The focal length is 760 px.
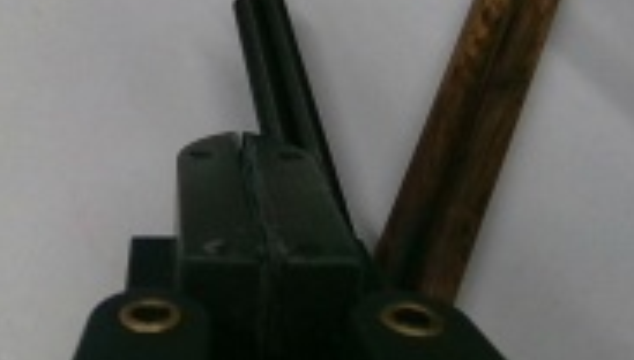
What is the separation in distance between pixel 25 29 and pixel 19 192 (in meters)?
0.03

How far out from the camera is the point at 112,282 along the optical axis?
0.11 metres

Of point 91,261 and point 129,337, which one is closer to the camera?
point 129,337

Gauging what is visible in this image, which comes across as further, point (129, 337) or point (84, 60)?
point (84, 60)

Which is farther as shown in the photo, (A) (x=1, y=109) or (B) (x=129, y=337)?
(A) (x=1, y=109)

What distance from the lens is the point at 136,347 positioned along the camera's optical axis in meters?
0.06

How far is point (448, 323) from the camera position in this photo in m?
0.07

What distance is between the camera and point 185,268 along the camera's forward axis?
0.07 metres

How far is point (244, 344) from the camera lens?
2.88 inches

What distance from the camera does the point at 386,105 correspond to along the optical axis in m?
0.13

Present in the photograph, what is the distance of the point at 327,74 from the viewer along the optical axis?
0.13 metres

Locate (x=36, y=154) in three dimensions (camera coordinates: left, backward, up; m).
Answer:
(0.047, -0.120, 0.004)

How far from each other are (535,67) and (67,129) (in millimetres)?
79

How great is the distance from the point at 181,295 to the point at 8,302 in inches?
2.08

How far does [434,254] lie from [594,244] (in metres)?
0.03

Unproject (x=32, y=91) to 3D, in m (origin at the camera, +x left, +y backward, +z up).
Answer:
(0.050, -0.126, 0.015)

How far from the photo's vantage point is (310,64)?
13.3 centimetres

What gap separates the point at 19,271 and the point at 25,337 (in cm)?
1.1

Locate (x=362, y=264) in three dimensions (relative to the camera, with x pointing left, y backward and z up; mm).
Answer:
(-4, -75, -8)

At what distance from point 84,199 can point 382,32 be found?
2.36 inches

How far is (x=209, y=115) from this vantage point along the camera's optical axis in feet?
0.41
